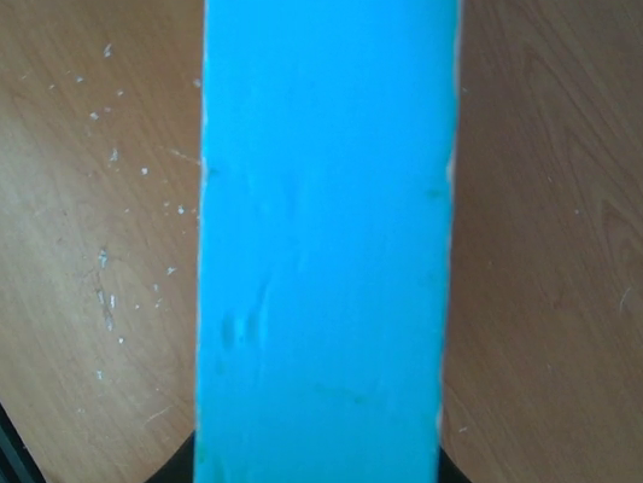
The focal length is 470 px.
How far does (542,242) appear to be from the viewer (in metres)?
0.395

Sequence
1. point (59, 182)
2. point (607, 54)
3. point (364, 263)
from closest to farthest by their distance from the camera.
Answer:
point (364, 263), point (59, 182), point (607, 54)

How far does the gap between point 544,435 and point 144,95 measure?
43.0 cm

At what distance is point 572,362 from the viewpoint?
0.404 metres

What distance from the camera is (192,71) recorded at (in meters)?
0.360

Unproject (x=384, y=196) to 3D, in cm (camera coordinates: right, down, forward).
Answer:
(0.8, -0.6, 5.9)

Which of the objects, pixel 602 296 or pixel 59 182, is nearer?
pixel 59 182

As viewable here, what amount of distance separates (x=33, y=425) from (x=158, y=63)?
0.301 m

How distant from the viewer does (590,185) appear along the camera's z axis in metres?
0.396

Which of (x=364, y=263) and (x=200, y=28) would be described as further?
(x=200, y=28)

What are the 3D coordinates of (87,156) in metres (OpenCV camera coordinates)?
(-0.181, -0.066, 0.356)

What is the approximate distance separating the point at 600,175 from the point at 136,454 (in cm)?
44.2

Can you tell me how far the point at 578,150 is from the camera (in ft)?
1.291

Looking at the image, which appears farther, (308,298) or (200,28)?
(200,28)

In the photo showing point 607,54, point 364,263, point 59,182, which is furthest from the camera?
point 607,54

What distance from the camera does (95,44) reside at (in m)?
0.351

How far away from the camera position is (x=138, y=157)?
0.360m

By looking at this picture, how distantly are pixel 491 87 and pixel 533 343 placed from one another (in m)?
0.214

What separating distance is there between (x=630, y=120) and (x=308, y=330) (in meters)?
0.440

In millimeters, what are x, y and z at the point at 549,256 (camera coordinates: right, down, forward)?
(189, 12, 397)

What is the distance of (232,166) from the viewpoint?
59 mm

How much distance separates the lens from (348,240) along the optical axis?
5.9cm
